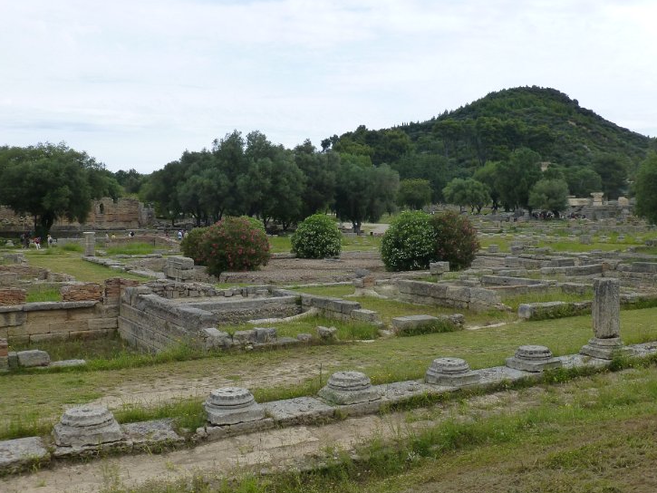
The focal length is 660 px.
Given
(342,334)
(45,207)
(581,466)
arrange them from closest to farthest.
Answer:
(581,466) → (342,334) → (45,207)

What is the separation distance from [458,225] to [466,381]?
1751 centimetres

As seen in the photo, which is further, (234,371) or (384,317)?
(384,317)

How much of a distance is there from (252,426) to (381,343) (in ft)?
18.2

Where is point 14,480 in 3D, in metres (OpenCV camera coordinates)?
(-2.59, 1.93, 5.50)

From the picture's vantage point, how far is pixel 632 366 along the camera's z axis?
941cm

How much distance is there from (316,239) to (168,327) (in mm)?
15661

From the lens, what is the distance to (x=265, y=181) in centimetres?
4808

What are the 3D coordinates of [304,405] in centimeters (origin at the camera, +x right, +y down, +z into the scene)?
(-27, 175, 727)

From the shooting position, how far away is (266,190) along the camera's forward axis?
48712 millimetres

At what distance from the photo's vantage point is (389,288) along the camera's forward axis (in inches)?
792

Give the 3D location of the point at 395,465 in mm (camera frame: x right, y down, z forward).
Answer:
(605, 1973, 5947)

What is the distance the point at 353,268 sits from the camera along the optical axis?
25246 millimetres

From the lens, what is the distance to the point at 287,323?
47.7ft

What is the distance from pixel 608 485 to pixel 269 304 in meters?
11.9

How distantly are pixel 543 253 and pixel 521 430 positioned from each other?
27254mm

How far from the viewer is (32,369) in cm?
1091

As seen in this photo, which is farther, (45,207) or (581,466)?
(45,207)

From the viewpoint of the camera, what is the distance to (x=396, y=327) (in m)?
12.9

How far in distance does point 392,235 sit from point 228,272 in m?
6.36

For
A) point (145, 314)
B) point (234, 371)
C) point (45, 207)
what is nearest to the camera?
point (234, 371)

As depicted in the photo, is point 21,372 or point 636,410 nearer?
point 636,410

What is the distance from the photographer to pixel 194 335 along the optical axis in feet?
41.3
